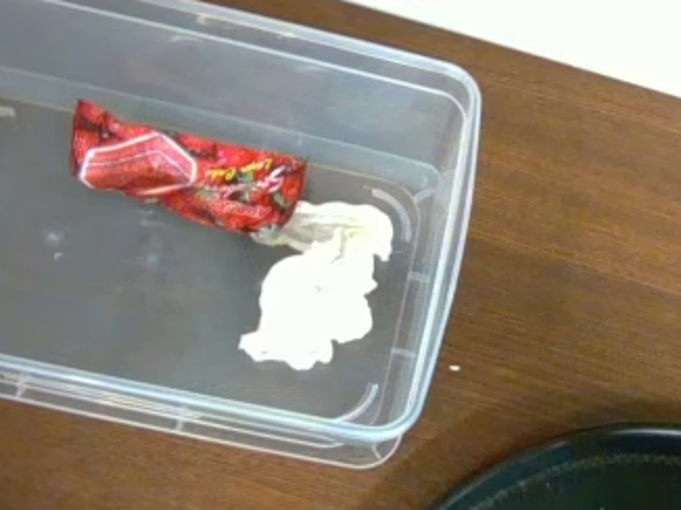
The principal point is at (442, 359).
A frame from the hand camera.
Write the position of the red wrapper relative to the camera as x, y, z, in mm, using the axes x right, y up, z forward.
-117, 96, 380
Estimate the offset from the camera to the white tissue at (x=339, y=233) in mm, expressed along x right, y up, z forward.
-56, 69, 372
